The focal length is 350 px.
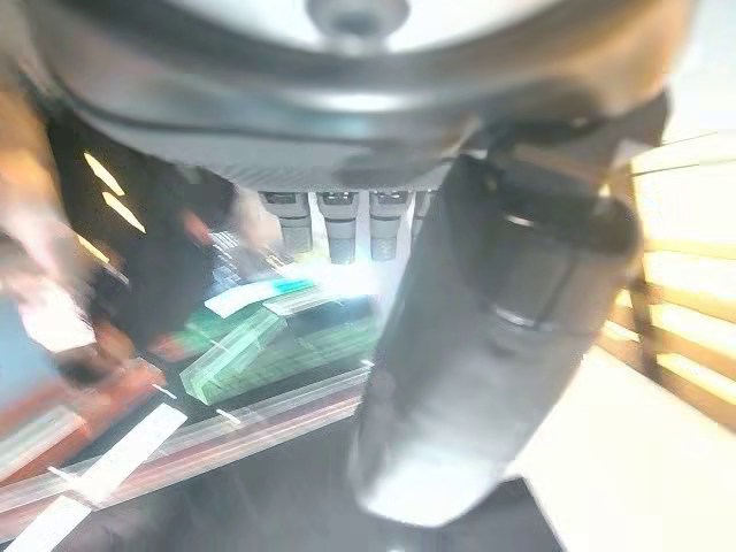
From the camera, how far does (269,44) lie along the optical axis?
51mm

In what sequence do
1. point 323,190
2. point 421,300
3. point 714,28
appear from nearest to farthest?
point 421,300
point 323,190
point 714,28

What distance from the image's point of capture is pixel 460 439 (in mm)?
74

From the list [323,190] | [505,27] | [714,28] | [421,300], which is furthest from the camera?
[714,28]

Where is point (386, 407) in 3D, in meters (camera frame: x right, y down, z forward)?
(0.001, 0.028, 0.082)

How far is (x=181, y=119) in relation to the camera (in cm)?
6.4

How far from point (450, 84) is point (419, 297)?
0.04m

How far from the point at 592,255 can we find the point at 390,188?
64mm

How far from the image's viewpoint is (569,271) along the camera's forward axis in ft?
0.17

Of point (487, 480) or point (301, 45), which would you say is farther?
point (487, 480)

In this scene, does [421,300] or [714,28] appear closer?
[421,300]

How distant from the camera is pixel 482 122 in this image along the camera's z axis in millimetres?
66

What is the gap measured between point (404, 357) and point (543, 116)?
5.3 cm

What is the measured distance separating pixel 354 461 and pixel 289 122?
88 mm

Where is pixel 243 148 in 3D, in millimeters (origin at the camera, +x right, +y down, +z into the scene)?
(-30, -30, 74)

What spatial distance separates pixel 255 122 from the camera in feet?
0.21

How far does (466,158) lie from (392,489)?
0.08m

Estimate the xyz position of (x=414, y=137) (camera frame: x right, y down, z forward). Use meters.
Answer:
(0.006, -0.032, 0.073)

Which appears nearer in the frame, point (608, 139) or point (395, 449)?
point (608, 139)

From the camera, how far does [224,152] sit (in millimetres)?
76

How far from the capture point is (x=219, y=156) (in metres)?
0.08

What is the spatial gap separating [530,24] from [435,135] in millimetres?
27

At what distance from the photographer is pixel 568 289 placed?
5.2 centimetres
